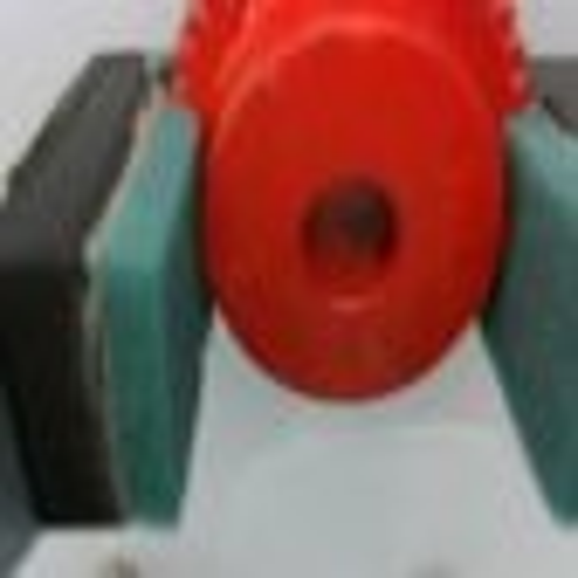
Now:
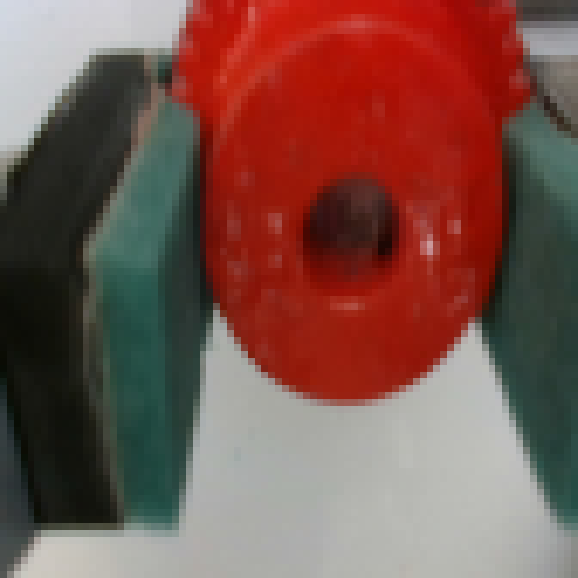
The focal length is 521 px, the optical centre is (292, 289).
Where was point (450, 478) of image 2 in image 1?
out of view
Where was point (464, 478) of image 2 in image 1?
out of view
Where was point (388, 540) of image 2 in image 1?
out of view
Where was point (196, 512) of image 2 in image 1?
out of view
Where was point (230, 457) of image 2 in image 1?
out of view
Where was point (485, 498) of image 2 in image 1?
out of view
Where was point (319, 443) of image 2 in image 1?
out of view
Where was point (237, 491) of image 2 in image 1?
out of view
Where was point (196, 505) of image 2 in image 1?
out of view
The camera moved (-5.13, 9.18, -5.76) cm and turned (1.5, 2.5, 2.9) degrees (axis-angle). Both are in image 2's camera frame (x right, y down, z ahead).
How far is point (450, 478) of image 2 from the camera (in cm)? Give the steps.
In image 1: out of view, so can't triangulate
Estimated depth ~ 37.2 cm
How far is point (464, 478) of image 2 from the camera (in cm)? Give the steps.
In image 1: out of view, so can't triangulate
Estimated depth ~ 37.4 cm
